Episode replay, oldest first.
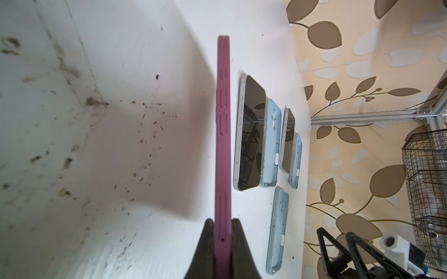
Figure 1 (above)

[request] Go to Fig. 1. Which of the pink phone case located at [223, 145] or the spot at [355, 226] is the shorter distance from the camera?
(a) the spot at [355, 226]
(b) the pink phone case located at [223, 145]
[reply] (b)
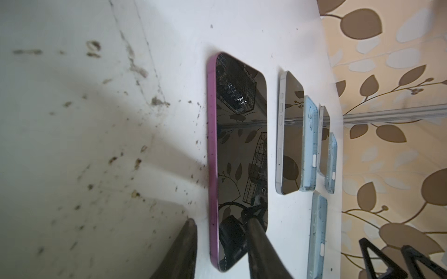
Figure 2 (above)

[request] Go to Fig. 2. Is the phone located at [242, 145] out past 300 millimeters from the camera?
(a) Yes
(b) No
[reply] (b)
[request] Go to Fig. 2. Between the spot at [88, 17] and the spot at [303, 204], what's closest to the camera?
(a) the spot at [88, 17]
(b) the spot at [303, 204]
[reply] (a)
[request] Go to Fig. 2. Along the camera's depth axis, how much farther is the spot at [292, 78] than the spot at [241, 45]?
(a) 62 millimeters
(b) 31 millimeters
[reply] (a)
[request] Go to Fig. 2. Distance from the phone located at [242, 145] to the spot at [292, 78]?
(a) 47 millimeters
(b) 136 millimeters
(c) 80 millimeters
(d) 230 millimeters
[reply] (b)
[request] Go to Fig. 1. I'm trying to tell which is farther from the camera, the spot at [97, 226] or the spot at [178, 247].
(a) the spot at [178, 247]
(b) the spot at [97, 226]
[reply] (a)
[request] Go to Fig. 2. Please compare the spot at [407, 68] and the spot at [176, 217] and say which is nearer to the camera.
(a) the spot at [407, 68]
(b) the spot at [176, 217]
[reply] (b)
